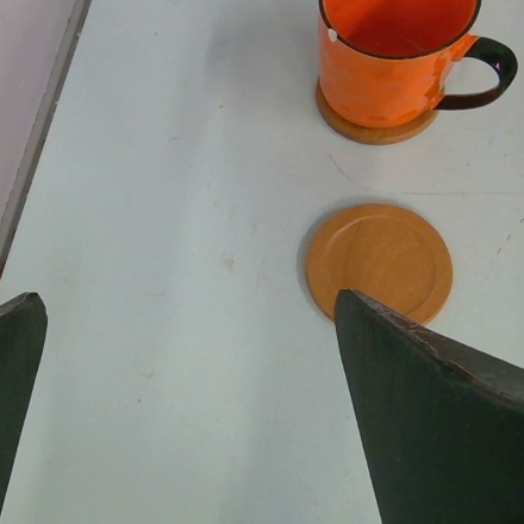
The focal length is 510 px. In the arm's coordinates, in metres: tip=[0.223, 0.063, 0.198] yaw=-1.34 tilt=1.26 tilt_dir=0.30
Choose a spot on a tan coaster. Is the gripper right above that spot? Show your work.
Tan coaster: at (376, 249)
Going straight down, the gripper lands at: (258, 379)
Gap right in the image ≈ 0.082 m
Gap up in the image ≈ 0.079 m
Image right, in the arm's axes = (cos(yaw), sin(yaw)) = (cos(-1.34), sin(-1.34)) = (0.229, -0.973)
Image up, in the arm's axes = (-sin(yaw), cos(yaw)) = (0.973, 0.229)
Move = gap right * image right + gap up * image up = 0.082 * (0.229, -0.973) + 0.079 * (0.973, 0.229) = (0.096, -0.062) m
Target = tip + move = (0.223, 0.063) + (0.096, -0.062) = (0.319, 0.001) m
Length of the move = sqrt(0.096^2 + (-0.062)^2) = 0.114 m
Lined up (within 0.02 m)? 0.114 >= 0.02, so no
